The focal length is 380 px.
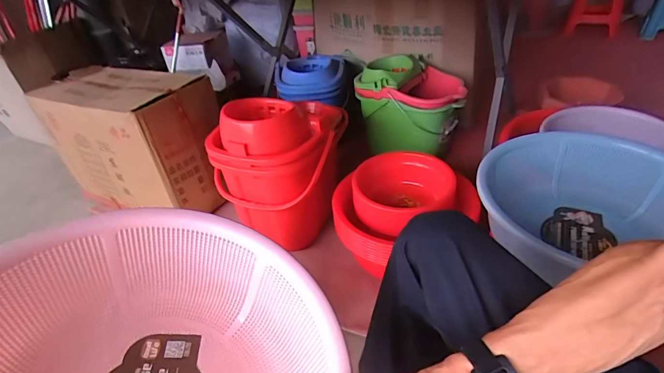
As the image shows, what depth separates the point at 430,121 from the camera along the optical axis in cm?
122.6

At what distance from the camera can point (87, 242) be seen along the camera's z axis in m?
0.45

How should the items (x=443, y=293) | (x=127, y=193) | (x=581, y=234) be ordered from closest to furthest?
1. (x=443, y=293)
2. (x=581, y=234)
3. (x=127, y=193)

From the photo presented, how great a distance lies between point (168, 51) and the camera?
66.50 inches

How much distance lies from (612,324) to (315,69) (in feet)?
4.02

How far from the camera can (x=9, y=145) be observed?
72.90 inches

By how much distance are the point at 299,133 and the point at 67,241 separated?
0.58 m

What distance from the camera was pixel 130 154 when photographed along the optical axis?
1048 mm

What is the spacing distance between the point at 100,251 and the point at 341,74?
1063mm

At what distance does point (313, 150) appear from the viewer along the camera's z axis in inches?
35.86

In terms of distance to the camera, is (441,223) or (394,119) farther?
(394,119)

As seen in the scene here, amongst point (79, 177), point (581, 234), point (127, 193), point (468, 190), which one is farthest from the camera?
point (79, 177)

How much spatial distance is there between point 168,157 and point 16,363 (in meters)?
0.70

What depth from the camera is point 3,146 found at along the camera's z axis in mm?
1838

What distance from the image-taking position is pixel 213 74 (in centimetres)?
157.5

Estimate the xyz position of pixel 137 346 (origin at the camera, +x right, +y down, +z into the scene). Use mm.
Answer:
(-244, 200, 481)

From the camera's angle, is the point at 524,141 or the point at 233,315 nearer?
the point at 233,315

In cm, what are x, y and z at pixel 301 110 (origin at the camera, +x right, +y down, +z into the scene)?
(-7.5, -18.6, 93.6)

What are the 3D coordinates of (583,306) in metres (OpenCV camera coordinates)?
(0.221, 0.105, 0.337)

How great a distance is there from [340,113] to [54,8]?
144.2cm

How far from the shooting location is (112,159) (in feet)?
3.64

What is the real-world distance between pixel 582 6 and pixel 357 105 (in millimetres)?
1832

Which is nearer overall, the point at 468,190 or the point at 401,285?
the point at 401,285
